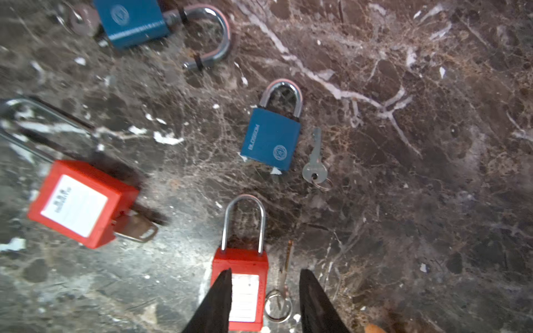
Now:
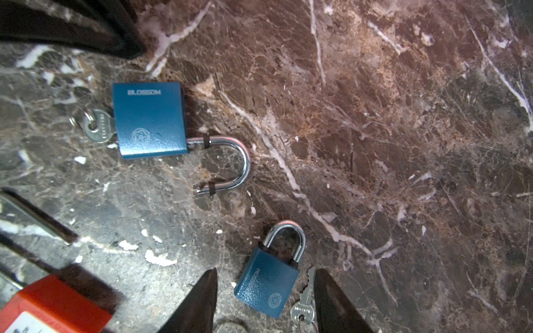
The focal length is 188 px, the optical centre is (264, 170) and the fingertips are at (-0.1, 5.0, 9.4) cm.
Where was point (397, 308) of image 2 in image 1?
[422, 161]
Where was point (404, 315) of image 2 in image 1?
[431, 167]
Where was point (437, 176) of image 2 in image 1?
[451, 7]
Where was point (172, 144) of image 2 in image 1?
[150, 19]
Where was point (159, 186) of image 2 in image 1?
[152, 72]
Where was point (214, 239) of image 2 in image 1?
[213, 113]
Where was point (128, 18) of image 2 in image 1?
out of view
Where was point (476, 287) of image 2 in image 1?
[522, 127]
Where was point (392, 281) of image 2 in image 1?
[412, 132]
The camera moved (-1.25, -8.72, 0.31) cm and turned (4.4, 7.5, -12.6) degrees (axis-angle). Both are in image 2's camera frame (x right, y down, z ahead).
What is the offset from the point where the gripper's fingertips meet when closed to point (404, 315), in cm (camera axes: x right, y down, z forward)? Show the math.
Same point in image 1: (431, 167)
Lens distortion: small, but non-square pixels can throw off triangulation
Depth: about 17.5 cm
Right of the camera: about 13.1 cm
Down from the camera: about 12.6 cm
From the fingertips = (right, down, depth) - fingertips = (13.1, 12.6, 17.5) - (-0.1, 5.0, 9.4) = (13.2, 7.6, 8.1) cm
Between the fingers? no
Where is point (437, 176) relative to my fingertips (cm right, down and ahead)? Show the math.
Same point in image 1: (451, 7)
Lens distortion: small, but non-square pixels can throw off triangulation
Depth: about 18.7 cm
Right of the camera = (x - centre x) * depth / focal length = (437 - 264) * 18.7 / 188 = 17.2 cm
Down from the camera = (y - centre y) * depth / focal length = (176 - 170) * 18.7 / 188 = 0.6 cm
From the fingertips = (right, down, depth) - fingertips = (17.2, 0.6, 18.7) - (-0.1, 5.0, 9.4) = (17.3, -4.4, 9.3) cm
Between the fingers? no
